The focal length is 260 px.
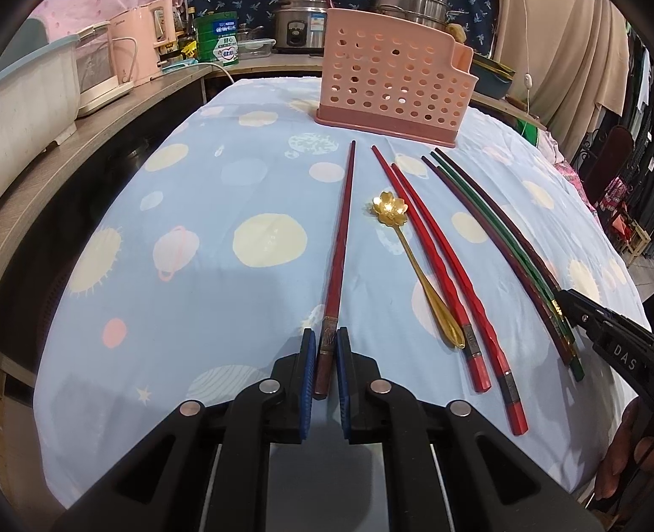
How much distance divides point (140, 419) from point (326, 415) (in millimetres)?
93

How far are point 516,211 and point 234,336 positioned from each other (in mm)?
276

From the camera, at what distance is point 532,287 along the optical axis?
151 mm

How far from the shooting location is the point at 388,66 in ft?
0.699

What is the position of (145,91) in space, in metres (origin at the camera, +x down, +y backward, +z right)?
(-0.345, -0.329, -0.354)

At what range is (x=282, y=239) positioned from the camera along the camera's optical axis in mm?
161

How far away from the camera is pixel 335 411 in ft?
0.340

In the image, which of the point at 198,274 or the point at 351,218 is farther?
the point at 351,218

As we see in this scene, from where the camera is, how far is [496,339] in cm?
12.6

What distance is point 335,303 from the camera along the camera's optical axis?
136 millimetres

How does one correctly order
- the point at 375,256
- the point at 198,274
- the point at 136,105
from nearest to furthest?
the point at 198,274
the point at 375,256
the point at 136,105

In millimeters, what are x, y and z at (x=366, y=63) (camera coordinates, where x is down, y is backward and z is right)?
(-215, -214, 42)

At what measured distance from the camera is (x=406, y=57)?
201mm

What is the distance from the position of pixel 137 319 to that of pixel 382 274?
0.147 metres

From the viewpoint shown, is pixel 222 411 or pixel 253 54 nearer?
pixel 222 411

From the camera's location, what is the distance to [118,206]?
17.5cm

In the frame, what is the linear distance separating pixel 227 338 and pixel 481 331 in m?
0.141
